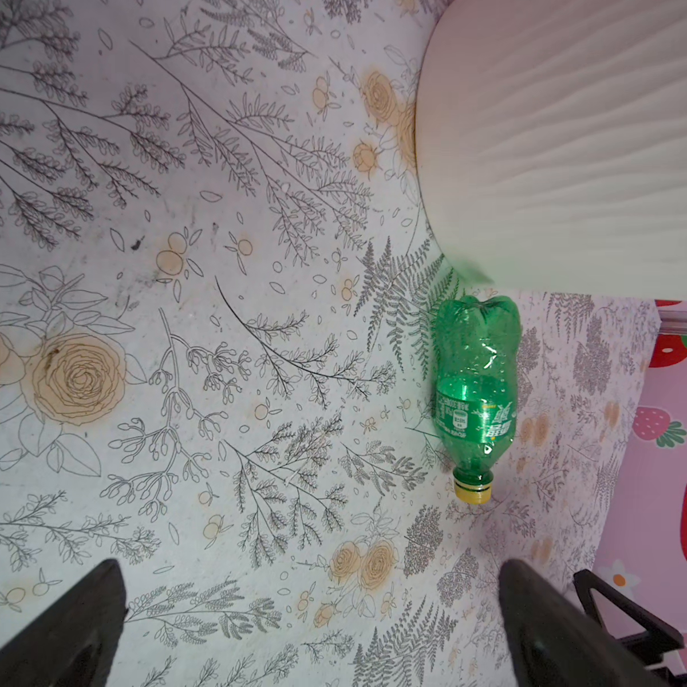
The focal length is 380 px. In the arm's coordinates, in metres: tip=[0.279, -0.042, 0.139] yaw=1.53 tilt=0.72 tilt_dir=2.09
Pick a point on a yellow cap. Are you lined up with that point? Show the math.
Yellow cap: pixel (474, 494)
Spot straight below the gripper: (158, 443)
Error right in the picture ≈ 0.243 m
Error up in the picture ≈ -0.080 m
Picture right, in the arm's axes = (cos(yaw), sin(yaw)) = (cos(1.53), sin(1.53)) = (0.041, 0.999)
Picture up, in the arm's axes = (-sin(yaw), cos(yaw)) = (-0.999, 0.041)
Move = error right × picture right + error up × picture up = 0.243 × (0.041, 0.999) + (-0.080) × (-0.999, 0.041) = (0.090, 0.239) m
Goal = tip + move = (0.279, -0.042) + (0.090, 0.239) = (0.369, 0.197) m
Distance to move = √(0.090² + 0.239²) = 0.255 m
Lined up (within 0.02 m)? 0.255 ≥ 0.02, so no
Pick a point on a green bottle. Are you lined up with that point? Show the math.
Green bottle: pixel (477, 330)
Spot straight below the gripper: (158, 443)
Error right in the picture ≈ 0.213 m
Error up in the picture ≈ 0.051 m
Picture right, in the arm's axes = (cos(yaw), sin(yaw)) = (cos(1.53), sin(1.53)) = (0.041, 0.999)
Picture up, in the arm's axes = (-sin(yaw), cos(yaw)) = (-0.999, 0.041)
Move = error right × picture right + error up × picture up = 0.213 × (0.041, 0.999) + 0.051 × (-0.999, 0.041) = (-0.042, 0.215) m
Goal = tip + move = (0.279, -0.042) + (-0.042, 0.215) = (0.237, 0.173) m
Distance to move = √((-0.042)² + 0.215²) = 0.219 m
Lined up (within 0.02 m)? 0.219 ≥ 0.02, so no
